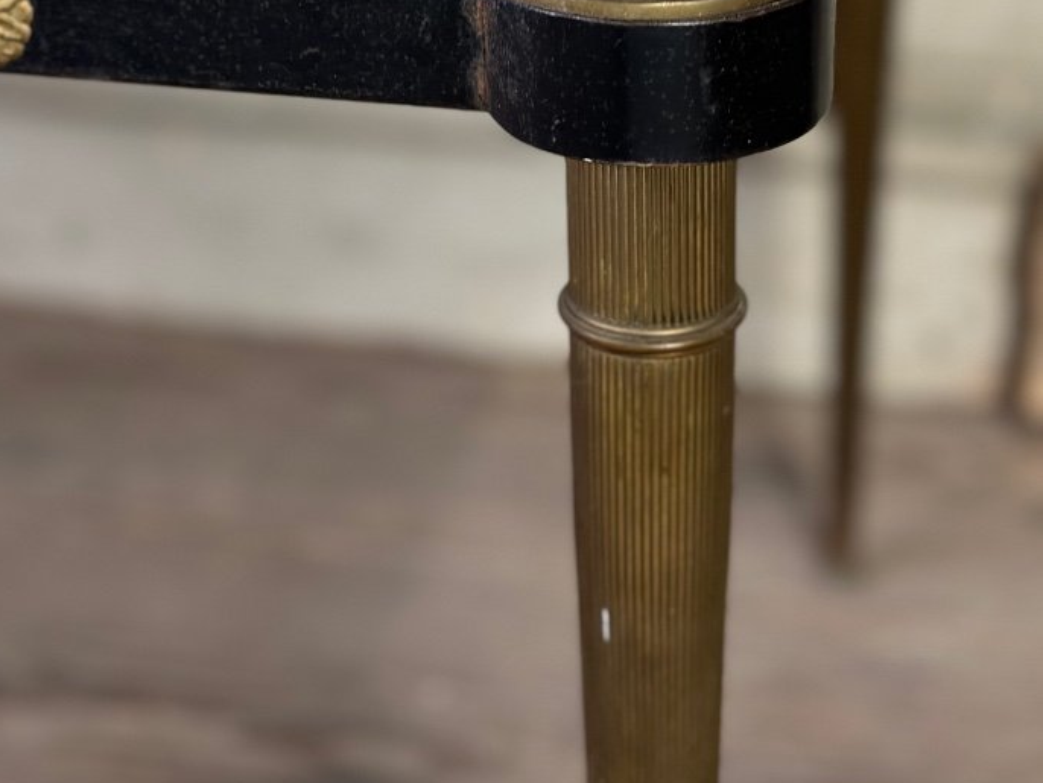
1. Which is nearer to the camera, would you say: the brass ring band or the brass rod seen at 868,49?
The brass ring band.
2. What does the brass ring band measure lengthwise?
About 2.7 centimetres.
